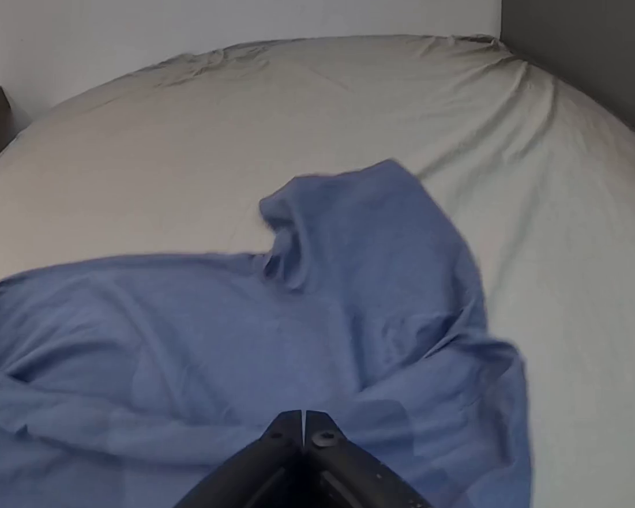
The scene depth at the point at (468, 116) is 48.8 cm.
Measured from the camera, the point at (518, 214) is 31.8 cm away.
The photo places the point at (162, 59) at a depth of 107.5 cm.
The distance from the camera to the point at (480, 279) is 26.4 cm.
